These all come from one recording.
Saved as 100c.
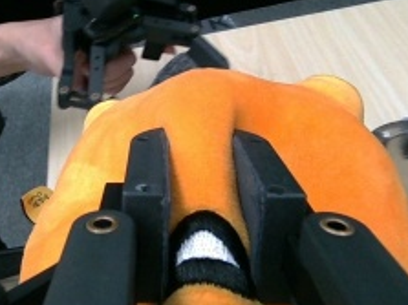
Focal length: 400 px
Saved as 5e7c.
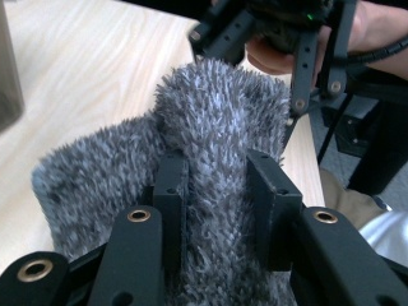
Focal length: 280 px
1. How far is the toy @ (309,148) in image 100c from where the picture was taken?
5.0 inches.
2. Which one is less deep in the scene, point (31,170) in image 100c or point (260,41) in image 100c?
Point (260,41) in image 100c.
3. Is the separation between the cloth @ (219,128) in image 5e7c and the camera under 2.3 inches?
No.
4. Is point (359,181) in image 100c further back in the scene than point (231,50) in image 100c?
No.
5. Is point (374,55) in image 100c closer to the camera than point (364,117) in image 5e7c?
Yes.
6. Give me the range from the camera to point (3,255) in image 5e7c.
7.1 inches.
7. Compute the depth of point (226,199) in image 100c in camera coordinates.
3.6 inches.
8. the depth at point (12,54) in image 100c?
13.4 inches.
